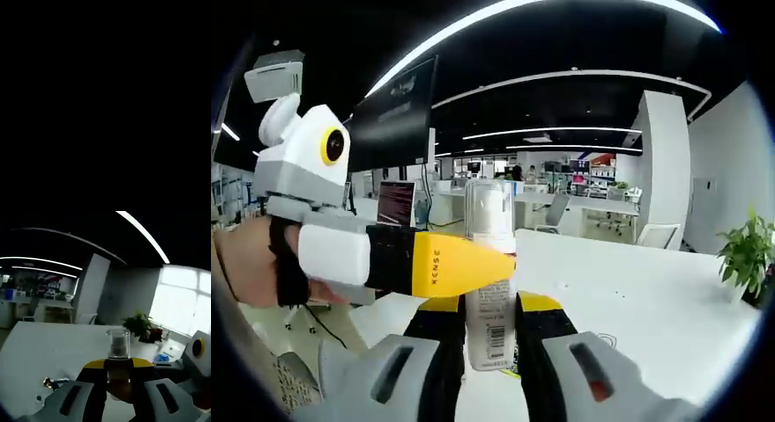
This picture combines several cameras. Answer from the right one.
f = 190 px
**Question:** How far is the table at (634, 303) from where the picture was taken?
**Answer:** Its depth is about 0.42 meters.

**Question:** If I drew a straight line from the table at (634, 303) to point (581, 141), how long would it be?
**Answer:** Best guess: 5.85 meters.

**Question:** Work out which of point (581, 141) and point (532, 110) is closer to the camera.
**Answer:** That would be point (532, 110).

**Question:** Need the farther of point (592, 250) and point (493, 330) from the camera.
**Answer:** It would be point (592, 250).

